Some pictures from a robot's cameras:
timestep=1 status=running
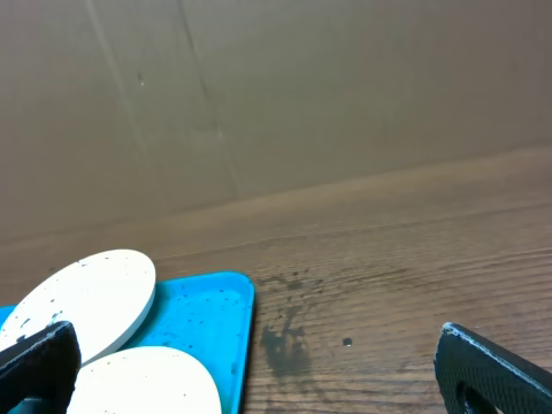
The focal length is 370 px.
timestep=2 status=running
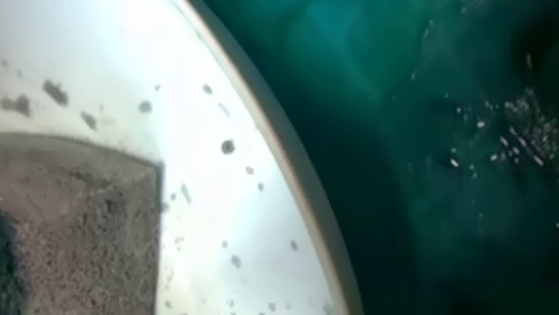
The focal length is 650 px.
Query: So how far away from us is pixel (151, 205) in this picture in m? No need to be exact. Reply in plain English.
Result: From the viewpoint of this photo, pixel (151, 205) is 0.11 metres away.
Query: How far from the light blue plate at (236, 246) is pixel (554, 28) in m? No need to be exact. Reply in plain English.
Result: From pixel (554, 28) to the light blue plate at (236, 246) it is 0.06 metres.
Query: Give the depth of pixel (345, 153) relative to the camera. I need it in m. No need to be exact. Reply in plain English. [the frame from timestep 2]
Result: The estimated depth of pixel (345, 153) from the camera is 0.10 metres.
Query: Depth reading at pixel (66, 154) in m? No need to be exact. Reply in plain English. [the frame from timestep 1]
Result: The range from the camera to pixel (66, 154) is 0.64 metres.
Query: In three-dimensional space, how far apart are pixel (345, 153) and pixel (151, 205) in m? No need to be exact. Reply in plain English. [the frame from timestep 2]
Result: The distance separating pixel (345, 153) and pixel (151, 205) is roughly 0.04 metres.
